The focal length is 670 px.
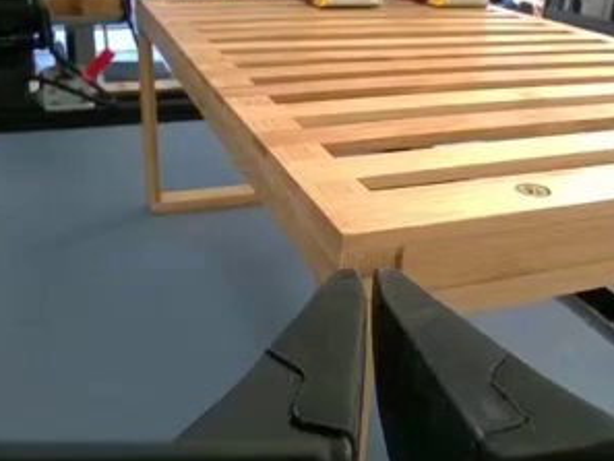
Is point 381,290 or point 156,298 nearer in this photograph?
point 381,290

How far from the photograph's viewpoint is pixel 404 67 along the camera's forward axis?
27.3 cm

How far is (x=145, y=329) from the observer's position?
1.302ft

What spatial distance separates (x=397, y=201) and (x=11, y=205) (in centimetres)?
48.1

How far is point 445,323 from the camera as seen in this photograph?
83mm

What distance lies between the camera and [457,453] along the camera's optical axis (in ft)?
0.208

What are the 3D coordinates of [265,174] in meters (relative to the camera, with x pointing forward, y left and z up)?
(0.172, 0.011, 0.015)

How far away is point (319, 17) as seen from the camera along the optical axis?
15.71 inches

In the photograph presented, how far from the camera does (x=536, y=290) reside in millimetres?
165

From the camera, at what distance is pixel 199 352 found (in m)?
0.376

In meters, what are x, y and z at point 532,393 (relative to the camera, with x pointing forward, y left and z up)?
(0.066, -0.022, -0.016)

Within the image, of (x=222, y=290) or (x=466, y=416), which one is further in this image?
(x=222, y=290)

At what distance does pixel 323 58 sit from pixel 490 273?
155 mm

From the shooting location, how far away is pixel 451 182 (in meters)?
0.171

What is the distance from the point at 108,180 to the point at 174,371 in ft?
0.978

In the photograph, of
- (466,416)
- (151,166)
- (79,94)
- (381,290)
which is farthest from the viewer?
(79,94)

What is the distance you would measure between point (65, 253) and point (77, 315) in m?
0.088
